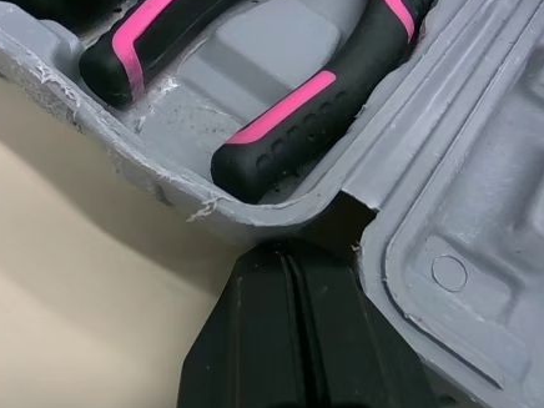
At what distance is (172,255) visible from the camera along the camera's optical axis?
0.10m

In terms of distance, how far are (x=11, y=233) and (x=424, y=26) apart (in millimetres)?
105

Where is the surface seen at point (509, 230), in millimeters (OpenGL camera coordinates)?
(48, -5, -102)

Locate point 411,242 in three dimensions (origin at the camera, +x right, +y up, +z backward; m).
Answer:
(0.024, -0.007, -0.087)

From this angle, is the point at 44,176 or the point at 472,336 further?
the point at 44,176

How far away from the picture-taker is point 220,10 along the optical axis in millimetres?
120

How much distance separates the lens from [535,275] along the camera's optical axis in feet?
0.33

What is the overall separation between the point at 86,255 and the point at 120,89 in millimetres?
35

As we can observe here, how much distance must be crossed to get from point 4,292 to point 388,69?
9.4 centimetres

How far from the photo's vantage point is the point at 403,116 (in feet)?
0.34

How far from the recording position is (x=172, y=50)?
0.11 m

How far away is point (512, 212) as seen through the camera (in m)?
0.10

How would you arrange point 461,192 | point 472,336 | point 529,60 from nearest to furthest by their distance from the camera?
point 472,336 < point 461,192 < point 529,60

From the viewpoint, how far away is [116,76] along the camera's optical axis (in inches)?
3.92

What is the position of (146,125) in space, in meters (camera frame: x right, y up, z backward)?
(-0.028, 0.017, -0.107)

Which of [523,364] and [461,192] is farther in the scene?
[461,192]

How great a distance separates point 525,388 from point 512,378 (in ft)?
0.05

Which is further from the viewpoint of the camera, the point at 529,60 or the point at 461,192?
the point at 529,60

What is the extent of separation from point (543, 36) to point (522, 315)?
72 mm

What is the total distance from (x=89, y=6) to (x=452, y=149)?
0.09 m

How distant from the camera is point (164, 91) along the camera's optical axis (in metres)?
0.11

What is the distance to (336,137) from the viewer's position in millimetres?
105

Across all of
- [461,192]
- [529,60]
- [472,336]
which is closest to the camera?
[472,336]
